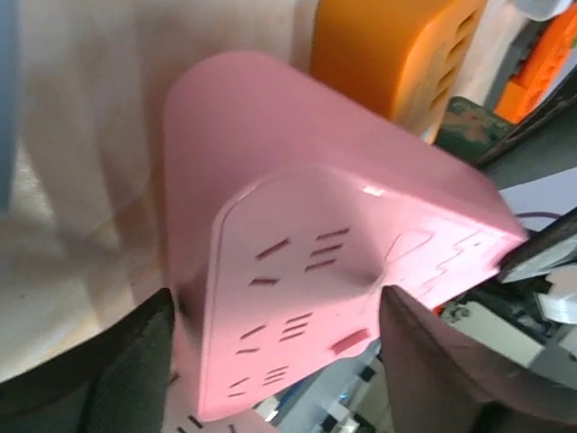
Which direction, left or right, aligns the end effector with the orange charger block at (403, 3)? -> right
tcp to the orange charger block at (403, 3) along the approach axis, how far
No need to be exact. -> 2in
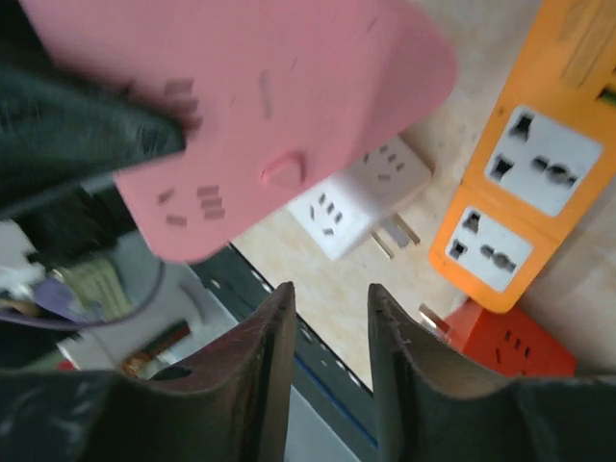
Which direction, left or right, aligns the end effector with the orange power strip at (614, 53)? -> right
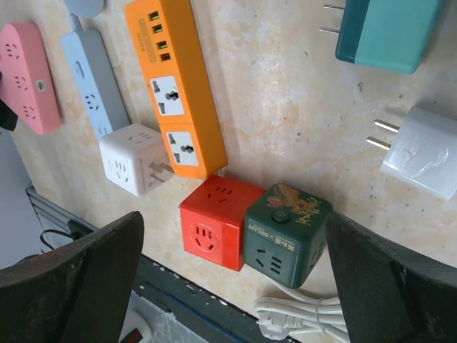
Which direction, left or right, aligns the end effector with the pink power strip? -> left
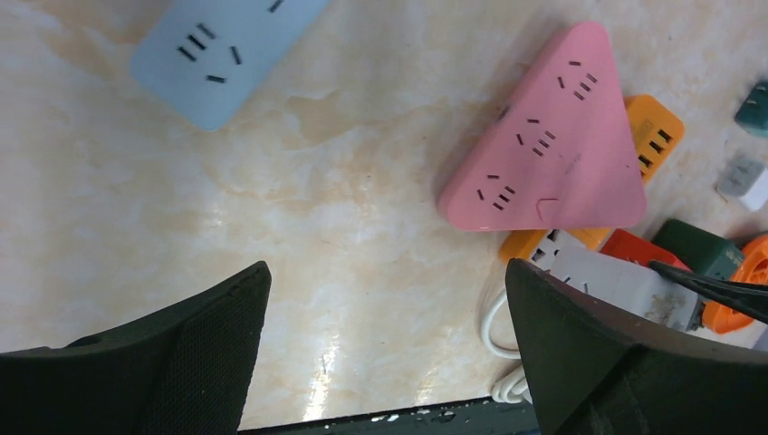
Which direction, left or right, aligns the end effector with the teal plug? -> right
